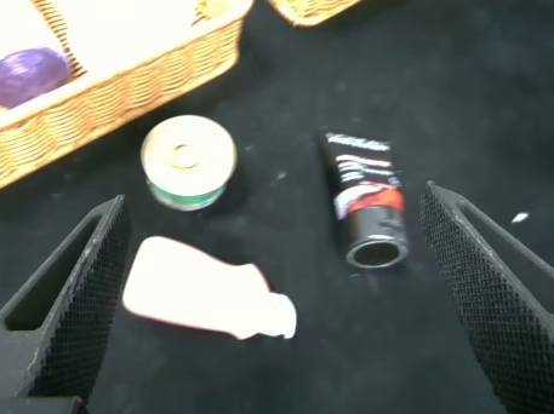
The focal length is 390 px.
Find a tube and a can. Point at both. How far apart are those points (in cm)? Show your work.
Tube: at (367, 197), depth ≈ 29.1 cm
Can: at (187, 153), depth ≈ 28.5 cm
Offset across the image ≈ 13.7 cm
Depth offset = 29.1 - 28.5 = 0.6 cm
Distance = √(offset across the image² + depth offset²) = √(13.7² + 0.6²) = 13.7 cm
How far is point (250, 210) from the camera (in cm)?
31.5
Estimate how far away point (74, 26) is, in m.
0.33
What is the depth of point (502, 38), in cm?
44.7
